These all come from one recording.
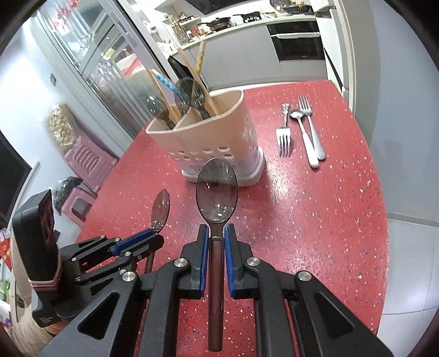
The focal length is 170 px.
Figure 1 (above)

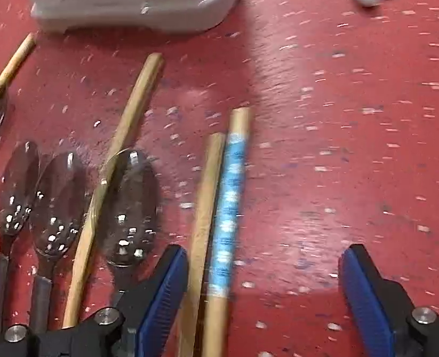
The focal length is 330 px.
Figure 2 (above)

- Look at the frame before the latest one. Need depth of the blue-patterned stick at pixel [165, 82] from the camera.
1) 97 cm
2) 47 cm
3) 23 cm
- 3
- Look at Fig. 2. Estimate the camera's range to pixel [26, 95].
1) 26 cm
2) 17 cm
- 2
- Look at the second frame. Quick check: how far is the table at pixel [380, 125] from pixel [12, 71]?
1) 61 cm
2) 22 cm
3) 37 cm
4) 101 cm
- 2
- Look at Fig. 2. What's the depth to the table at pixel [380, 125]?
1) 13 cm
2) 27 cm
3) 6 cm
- 1
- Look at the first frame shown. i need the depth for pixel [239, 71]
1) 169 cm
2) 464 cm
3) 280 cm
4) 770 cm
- 1
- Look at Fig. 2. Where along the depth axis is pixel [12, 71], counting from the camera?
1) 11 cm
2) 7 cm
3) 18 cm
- 3
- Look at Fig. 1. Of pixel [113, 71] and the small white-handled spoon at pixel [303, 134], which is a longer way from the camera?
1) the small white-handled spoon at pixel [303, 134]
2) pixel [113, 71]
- 2
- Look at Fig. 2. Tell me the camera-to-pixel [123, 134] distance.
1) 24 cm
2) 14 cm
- 2
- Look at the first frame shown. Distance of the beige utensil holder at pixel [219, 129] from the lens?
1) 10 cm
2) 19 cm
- 2
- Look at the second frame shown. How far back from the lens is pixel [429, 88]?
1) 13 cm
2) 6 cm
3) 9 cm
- 1
